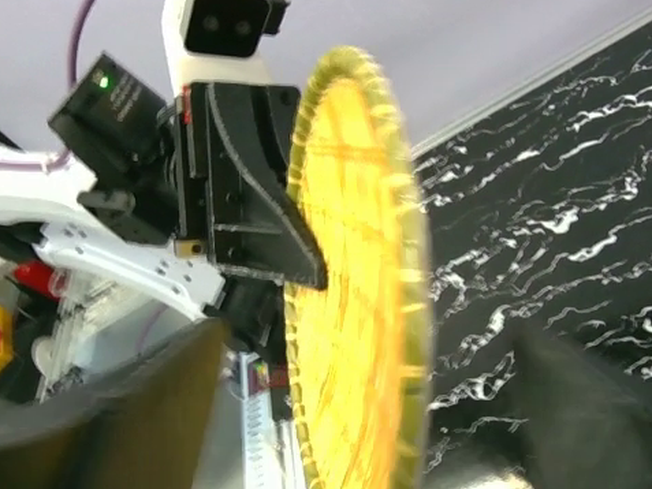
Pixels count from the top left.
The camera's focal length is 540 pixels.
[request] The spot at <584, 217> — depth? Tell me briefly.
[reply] 57.8 cm.
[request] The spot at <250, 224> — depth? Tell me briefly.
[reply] Its depth is about 28.7 cm.
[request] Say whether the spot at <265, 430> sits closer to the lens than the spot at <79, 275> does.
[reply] Yes.
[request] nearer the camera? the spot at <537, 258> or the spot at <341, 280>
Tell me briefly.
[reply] Looks like the spot at <341, 280>.
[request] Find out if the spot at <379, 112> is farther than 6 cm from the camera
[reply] Yes.
